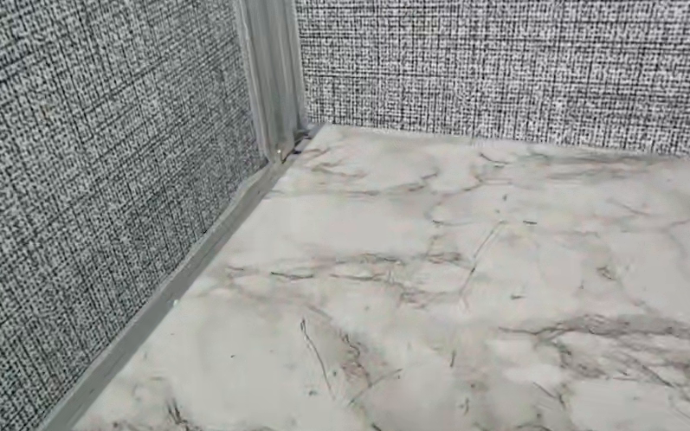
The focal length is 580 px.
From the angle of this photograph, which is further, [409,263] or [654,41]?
[654,41]

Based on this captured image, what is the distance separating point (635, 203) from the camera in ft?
1.375

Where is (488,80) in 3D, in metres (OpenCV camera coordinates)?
(0.124, -0.109, 0.529)

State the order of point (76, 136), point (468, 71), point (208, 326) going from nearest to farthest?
point (208, 326) → point (76, 136) → point (468, 71)

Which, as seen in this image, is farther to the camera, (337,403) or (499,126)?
(499,126)

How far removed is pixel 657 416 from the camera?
28.4 cm

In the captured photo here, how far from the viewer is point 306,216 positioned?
441mm

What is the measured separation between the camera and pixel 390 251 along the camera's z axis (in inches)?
15.72

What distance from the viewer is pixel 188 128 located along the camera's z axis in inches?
19.30

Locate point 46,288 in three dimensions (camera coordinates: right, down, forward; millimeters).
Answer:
(-196, 46, 364)

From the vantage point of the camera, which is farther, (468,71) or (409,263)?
(468,71)

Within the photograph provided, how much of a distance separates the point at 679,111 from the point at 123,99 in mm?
429

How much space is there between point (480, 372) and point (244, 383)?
128 mm

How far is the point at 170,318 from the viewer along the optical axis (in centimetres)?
36.3

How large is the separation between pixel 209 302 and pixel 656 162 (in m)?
0.344

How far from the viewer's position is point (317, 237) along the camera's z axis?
16.45 inches

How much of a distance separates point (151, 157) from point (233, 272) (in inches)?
4.83

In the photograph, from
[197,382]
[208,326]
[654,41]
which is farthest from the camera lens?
[654,41]

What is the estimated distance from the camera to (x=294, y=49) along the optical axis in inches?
22.50

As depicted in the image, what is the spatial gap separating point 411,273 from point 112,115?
0.766 feet

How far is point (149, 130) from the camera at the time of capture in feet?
1.457

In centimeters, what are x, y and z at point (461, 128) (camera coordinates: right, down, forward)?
(10.5, -7.3, 55.4)

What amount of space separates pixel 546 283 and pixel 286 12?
13.28 inches
